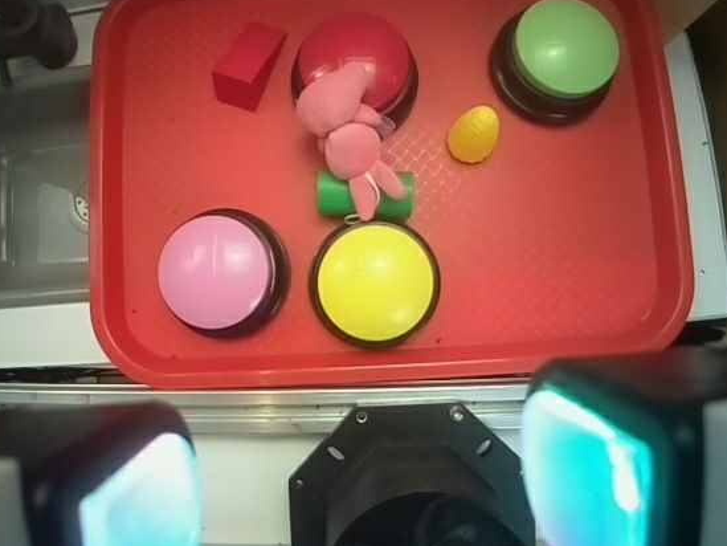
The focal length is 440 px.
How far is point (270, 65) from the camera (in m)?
0.310
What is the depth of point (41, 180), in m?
0.308
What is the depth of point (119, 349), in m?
0.287
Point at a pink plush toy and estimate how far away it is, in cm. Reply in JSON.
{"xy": [347, 126], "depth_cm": 25.4}
